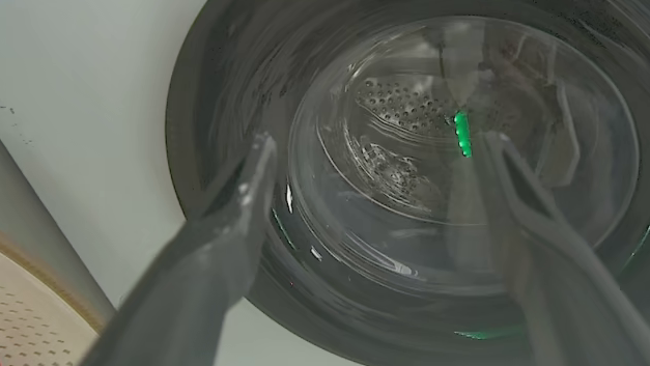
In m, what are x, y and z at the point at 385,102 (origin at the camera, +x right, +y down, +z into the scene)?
(0.057, -0.076, 0.470)

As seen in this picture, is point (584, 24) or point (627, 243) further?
point (627, 243)

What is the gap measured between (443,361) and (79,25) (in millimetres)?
475

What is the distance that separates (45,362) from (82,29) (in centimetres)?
32.0

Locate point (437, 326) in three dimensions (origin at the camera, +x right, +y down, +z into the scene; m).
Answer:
(0.118, 0.148, 0.538)

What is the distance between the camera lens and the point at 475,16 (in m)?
0.34

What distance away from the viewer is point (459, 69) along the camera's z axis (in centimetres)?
42.3

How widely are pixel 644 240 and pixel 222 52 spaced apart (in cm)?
38.8

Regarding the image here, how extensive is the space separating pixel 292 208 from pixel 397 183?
0.11 metres

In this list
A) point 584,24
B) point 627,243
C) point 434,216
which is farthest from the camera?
point 434,216

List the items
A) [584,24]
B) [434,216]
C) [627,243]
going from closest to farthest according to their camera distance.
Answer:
[584,24]
[627,243]
[434,216]

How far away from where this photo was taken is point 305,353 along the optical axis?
642 millimetres

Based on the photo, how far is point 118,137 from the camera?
51.6cm

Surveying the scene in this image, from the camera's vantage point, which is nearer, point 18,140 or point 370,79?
point 370,79

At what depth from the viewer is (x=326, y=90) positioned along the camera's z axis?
1.404 ft

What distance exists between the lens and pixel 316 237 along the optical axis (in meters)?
0.51

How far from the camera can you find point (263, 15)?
0.36 meters

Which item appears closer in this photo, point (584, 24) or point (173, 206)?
point (584, 24)

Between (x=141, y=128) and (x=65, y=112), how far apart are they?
3.20 inches

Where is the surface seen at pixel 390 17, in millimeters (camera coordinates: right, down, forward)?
(47, -120, 353)

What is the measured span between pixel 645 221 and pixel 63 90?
0.54 meters

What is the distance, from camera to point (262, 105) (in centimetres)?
42.0

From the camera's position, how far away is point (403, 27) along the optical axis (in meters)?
0.36
